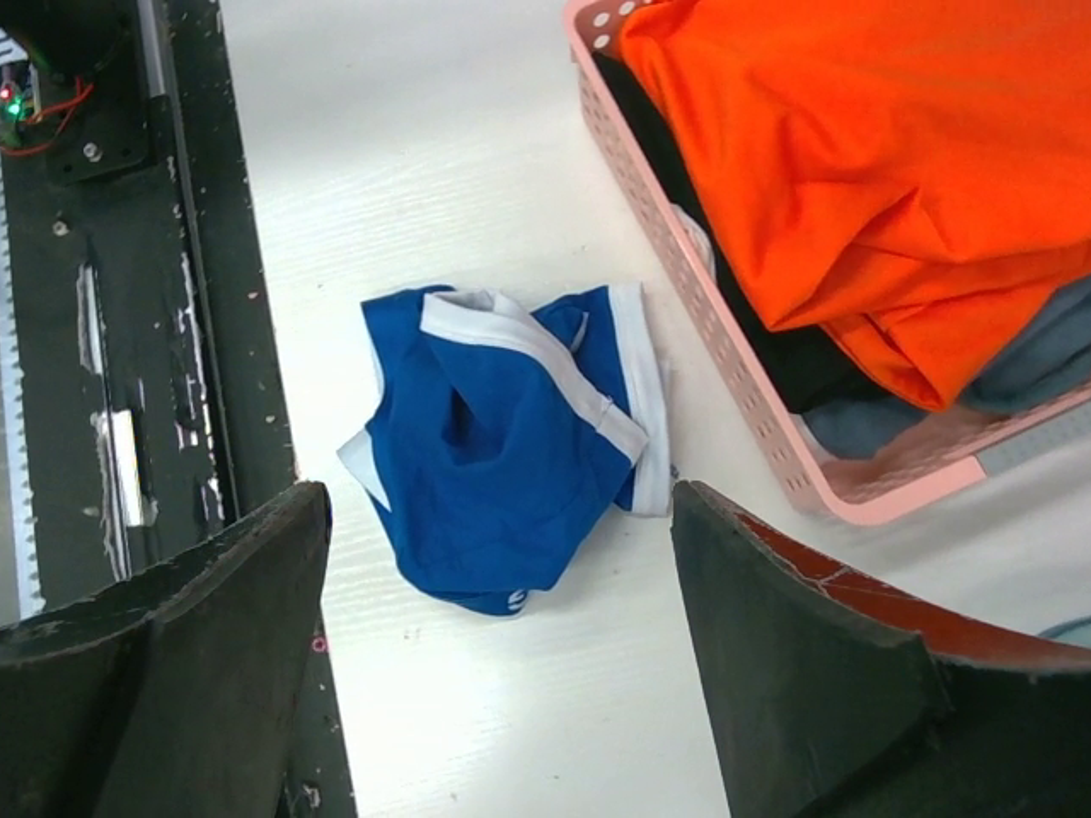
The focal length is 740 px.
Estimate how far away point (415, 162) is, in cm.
45.6
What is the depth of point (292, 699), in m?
0.122
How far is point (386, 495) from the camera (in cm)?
38.7
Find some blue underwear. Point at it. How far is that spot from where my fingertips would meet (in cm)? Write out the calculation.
Where the fingertips would meet: pixel (498, 494), depth ~ 15.0 cm
Blue underwear: pixel (498, 503), depth ~ 34.9 cm
Forward = object depth - fingertip depth = 34.9 - 15.0 = 19.9 cm
Right of the fingertips ~ -0.2 cm
Down from the fingertips ~ 2.7 cm
Straight-line distance = sqrt(forward**2 + right**2 + down**2) = sqrt(19.9**2 + (-0.2)**2 + 2.7**2) = 20.1 cm
